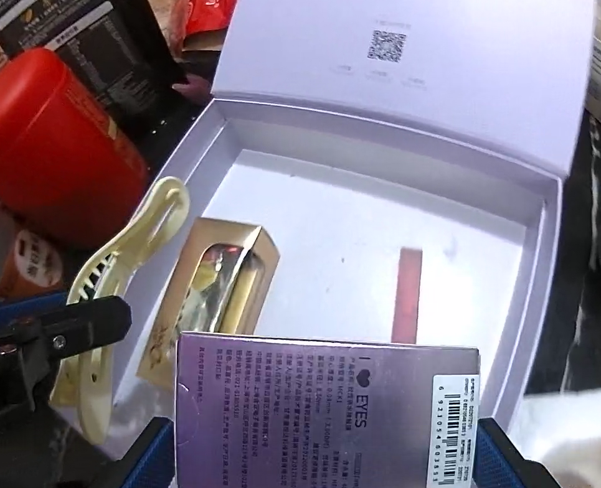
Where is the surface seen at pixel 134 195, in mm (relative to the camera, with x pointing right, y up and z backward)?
(-130, 42, -281)

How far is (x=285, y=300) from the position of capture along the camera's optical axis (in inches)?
8.87

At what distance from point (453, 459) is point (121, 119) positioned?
0.34m

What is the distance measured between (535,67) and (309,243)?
0.558 feet

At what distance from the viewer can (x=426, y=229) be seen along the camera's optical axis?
0.23 meters

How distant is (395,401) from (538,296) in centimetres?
10.0

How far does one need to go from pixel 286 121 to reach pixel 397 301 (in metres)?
0.13

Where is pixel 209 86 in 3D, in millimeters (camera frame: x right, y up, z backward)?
(-75, 132, -295)

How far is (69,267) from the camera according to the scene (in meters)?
0.28

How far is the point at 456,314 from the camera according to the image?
19.9 centimetres

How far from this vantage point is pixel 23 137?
0.18 metres

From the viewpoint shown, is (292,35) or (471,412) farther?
(292,35)

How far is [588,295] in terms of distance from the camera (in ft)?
0.61

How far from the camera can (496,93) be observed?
17.2cm

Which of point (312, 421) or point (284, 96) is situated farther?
point (284, 96)

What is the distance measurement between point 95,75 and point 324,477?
31.7cm

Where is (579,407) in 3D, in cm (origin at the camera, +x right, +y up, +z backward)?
(15.5, -8.4, -15.7)

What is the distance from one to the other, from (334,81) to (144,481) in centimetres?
20.9

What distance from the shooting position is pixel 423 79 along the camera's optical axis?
187mm

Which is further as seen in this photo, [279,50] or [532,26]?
[279,50]

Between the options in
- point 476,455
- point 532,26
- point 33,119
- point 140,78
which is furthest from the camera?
point 140,78

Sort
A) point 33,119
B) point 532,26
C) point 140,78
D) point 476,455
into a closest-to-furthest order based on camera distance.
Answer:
point 476,455 → point 532,26 → point 33,119 → point 140,78

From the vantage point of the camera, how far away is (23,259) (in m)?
0.23
